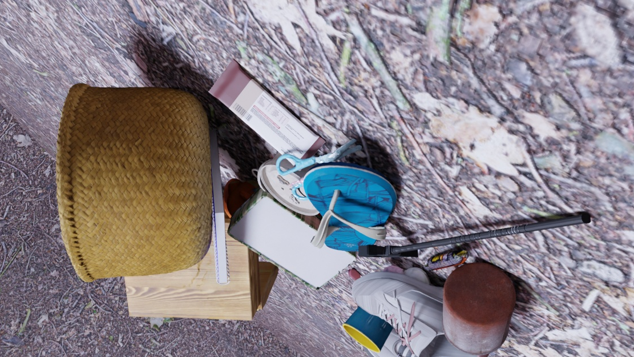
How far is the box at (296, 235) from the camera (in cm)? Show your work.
Edges: (239, 208), (334, 277)
True size ≈ 19.9 cm
Size in pixels = √((334 − 239)² + (277 − 208)²) = 117 px
Focal length ≈ 520 px
Distance = focal length × true size ÷ size in pixels = 520 × 19.9 ÷ 117 = 88.4 cm
